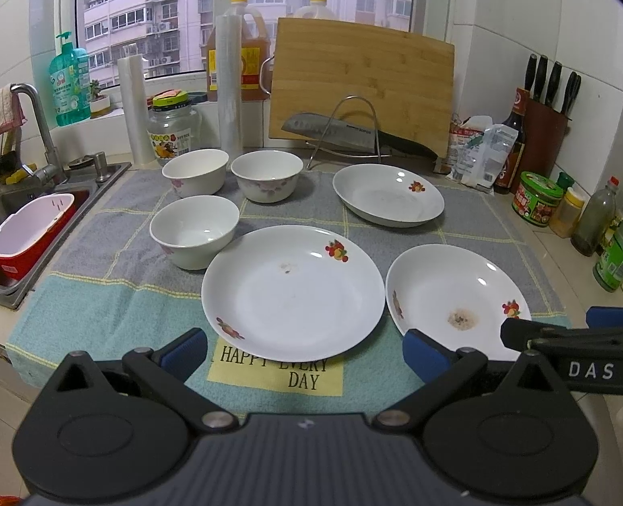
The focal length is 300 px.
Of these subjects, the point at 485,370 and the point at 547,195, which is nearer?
the point at 485,370

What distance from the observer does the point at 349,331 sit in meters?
0.273

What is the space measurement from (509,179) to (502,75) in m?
0.249

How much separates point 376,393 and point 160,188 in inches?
18.44

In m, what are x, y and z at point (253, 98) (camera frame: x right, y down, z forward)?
(-0.121, -0.325, 0.566)

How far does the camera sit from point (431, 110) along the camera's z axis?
503mm

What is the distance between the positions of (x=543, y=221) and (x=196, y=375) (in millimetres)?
635

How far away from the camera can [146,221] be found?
15.91 inches

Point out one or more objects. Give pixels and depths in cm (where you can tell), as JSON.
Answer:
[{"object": "sink", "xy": [11, 207]}, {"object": "stained white plate", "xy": [458, 296], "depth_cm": 32.2}, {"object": "teal checked cloth", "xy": [269, 376], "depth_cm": 24.9}]

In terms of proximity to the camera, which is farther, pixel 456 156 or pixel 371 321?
pixel 456 156

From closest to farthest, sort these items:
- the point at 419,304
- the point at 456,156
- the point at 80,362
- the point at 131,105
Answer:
the point at 80,362
the point at 419,304
the point at 131,105
the point at 456,156

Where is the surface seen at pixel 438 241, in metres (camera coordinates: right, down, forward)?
(0.185, -0.017, 0.411)

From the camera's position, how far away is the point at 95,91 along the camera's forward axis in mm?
537

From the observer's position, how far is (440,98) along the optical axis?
1.615 ft

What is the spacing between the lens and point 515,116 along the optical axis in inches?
18.27

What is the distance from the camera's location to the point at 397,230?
1.379 ft

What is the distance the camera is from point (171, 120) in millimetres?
487

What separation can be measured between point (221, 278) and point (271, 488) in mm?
282
